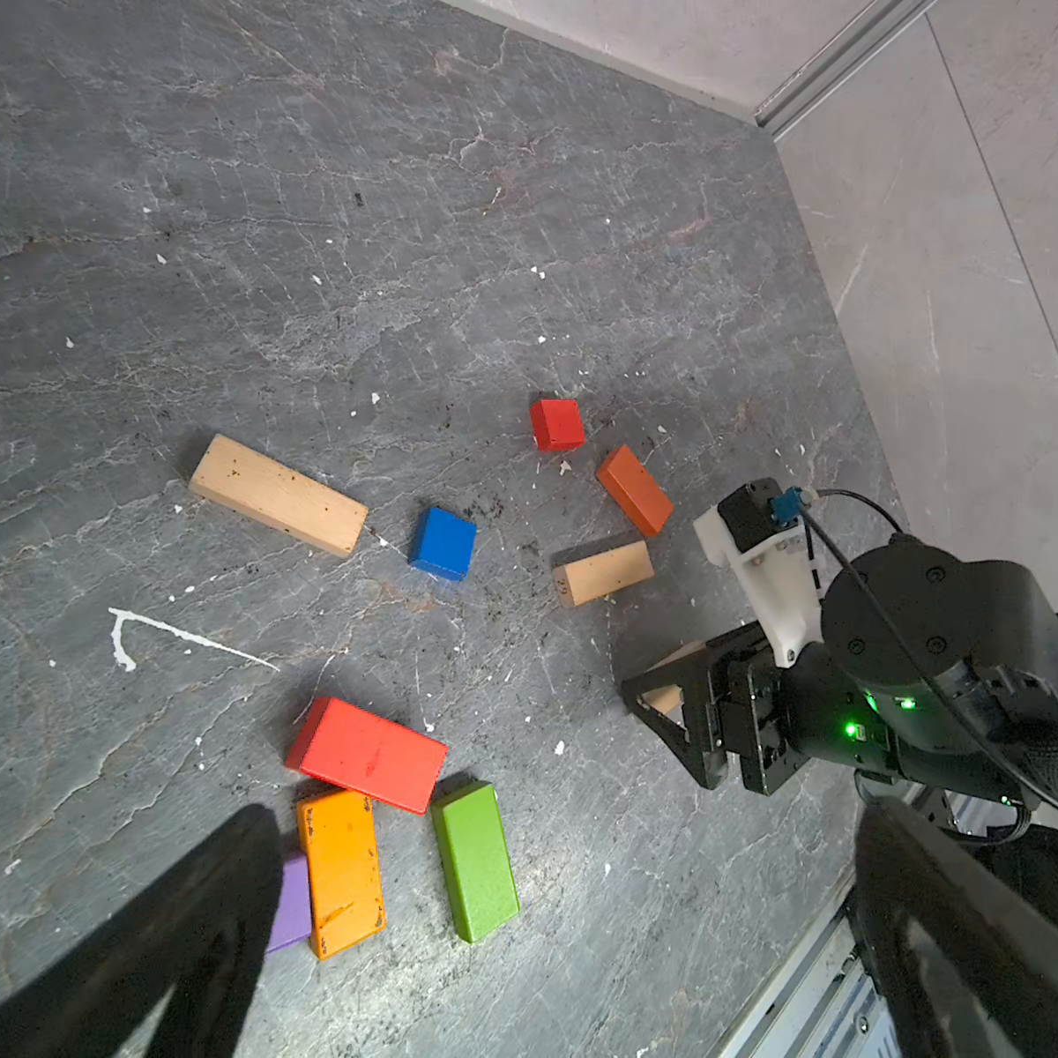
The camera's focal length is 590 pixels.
Scanning upward from the bottom edge of the image, which of the red cube at (557, 424) or the green bar do you hit first?
The green bar.
To slide the red cube at (557, 424) until it touches the long tan block at (240, 479), which way, left or right, must the red cube at (557, 424) be pushed as seen in the image?
Left.
Swiping on a touchscreen showing this image from the long tan block at (240, 479) straight over to the red cube at (557, 424), would the swipe go right or left?
Right.
